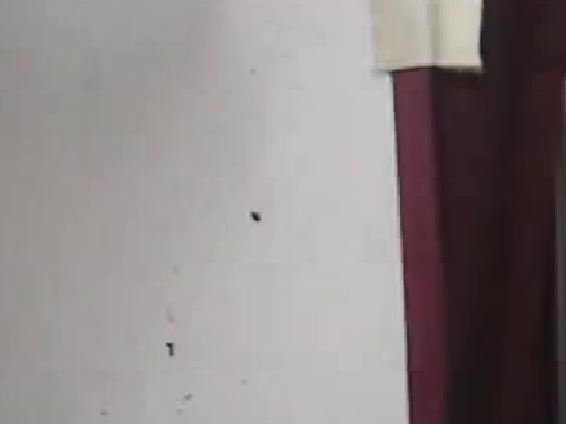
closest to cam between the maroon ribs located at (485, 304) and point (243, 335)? The maroon ribs located at (485, 304)
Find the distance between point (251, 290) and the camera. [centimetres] Approx. 25.7 centimetres
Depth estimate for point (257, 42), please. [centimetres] Approx. 26.4 centimetres
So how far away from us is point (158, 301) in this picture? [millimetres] Approx. 296 millimetres
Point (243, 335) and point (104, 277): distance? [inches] Approx. 3.1 inches
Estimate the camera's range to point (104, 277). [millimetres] Approx. 326 millimetres
